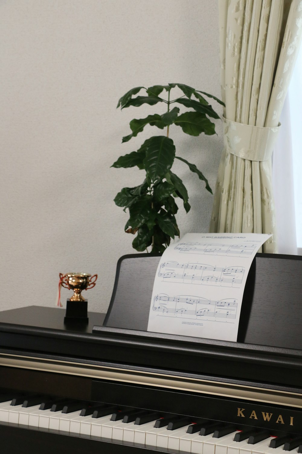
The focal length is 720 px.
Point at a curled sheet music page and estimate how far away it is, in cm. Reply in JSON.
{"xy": [203, 284], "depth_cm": 154.8}
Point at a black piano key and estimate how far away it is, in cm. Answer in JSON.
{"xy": [123, 414], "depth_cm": 151.8}
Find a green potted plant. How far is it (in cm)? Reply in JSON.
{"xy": [160, 162], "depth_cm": 171.4}
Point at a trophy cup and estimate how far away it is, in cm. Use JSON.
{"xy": [77, 297], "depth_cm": 183.6}
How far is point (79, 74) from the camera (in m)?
2.194
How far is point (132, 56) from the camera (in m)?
2.132
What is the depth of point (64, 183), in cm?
221.3
